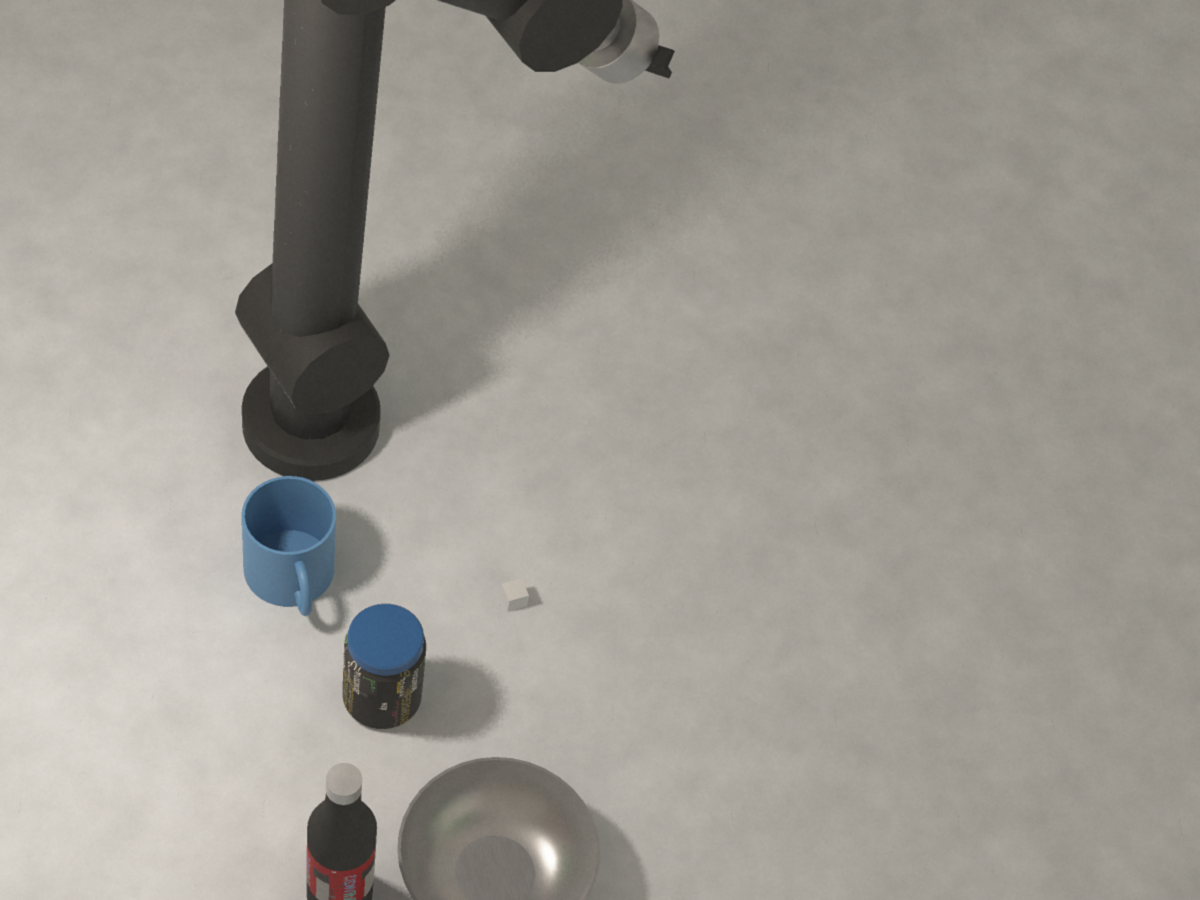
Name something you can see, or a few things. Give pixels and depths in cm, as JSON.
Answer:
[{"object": "mug", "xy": [289, 529], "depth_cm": 224.2}]

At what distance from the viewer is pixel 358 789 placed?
1842mm

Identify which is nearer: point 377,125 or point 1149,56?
point 377,125

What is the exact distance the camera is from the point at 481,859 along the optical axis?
2064mm

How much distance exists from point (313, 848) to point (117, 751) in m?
0.278

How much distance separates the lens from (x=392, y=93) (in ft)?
8.542

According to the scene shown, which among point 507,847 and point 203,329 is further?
point 203,329

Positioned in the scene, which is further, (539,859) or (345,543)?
(345,543)

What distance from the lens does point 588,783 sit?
2125 millimetres

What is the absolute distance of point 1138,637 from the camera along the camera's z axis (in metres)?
2.289

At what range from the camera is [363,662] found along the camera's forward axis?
204.0 centimetres

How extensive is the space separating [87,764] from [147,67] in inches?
35.13

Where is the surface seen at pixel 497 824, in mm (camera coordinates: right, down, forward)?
(-96, 349, 2084)

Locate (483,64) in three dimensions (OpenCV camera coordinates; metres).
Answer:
(-0.138, -0.456, 2.646)

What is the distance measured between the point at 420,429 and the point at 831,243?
0.542m

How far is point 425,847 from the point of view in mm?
2050

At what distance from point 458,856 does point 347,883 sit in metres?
0.147

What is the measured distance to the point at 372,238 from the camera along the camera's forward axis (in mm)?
2476
